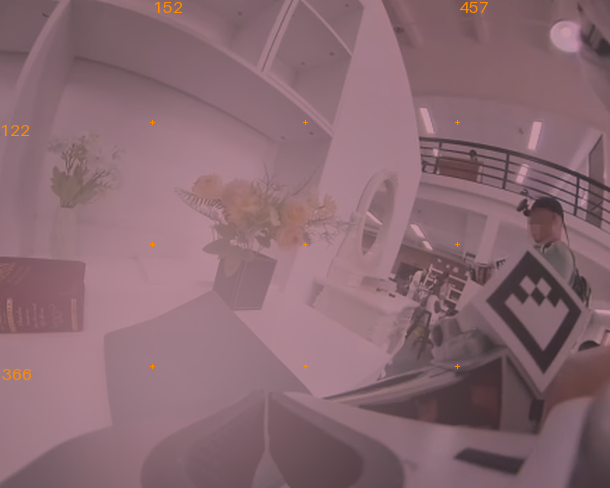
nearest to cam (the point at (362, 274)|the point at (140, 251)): point at (140, 251)
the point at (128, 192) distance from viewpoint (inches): 18.0
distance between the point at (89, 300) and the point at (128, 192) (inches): 14.2
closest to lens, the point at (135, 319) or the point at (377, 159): point at (135, 319)
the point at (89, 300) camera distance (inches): 8.6
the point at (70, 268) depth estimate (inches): 8.1
